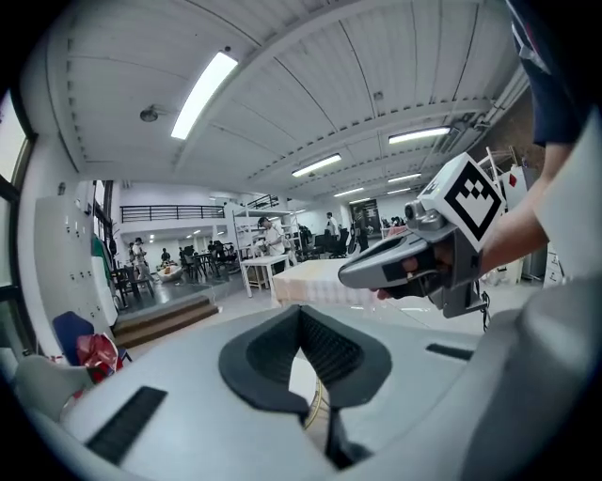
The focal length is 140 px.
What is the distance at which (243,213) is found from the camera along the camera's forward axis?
326.7 centimetres

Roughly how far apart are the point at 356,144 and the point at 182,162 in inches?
138.93

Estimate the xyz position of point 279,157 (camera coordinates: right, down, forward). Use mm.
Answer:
(-424, -1807, 2908)

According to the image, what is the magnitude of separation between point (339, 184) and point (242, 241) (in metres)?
3.763

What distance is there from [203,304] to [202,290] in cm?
49.2

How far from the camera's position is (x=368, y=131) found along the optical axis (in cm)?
206.3

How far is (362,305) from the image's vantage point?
75.2 centimetres

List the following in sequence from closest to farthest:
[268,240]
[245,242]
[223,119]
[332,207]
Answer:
[223,119], [268,240], [245,242], [332,207]

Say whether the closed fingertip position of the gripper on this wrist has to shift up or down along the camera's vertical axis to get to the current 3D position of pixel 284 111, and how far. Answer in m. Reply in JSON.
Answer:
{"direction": "up", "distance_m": 1.875}

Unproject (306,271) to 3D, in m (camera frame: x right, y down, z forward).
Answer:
(0.061, 0.279, 1.180)

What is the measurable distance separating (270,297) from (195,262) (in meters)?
2.793

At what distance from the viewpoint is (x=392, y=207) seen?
15.916ft

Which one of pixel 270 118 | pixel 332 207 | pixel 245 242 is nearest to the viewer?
pixel 270 118

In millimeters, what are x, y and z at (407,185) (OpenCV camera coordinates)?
(4182, -2029, 4505)

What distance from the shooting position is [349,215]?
514.4cm

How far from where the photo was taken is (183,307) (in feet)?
6.295

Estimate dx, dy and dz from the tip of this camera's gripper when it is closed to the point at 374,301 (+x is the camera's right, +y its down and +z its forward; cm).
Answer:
(42.1, 30.3, 59.9)

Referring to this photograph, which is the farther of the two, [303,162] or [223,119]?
[303,162]

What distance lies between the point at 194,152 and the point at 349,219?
499.0 cm

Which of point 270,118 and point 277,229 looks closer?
point 270,118

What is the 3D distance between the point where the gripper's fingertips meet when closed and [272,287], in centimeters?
113.0

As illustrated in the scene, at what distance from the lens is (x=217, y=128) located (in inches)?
63.93

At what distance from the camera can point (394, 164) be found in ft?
12.324

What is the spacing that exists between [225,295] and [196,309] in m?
0.847

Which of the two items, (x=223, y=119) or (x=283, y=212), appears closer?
(x=223, y=119)

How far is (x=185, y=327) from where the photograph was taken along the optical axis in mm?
1634

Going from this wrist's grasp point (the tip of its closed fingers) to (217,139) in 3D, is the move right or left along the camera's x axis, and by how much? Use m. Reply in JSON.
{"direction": "left", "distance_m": 1.334}
